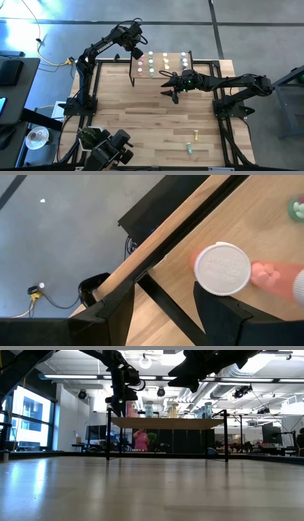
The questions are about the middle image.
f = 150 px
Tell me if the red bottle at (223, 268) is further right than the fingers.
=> yes
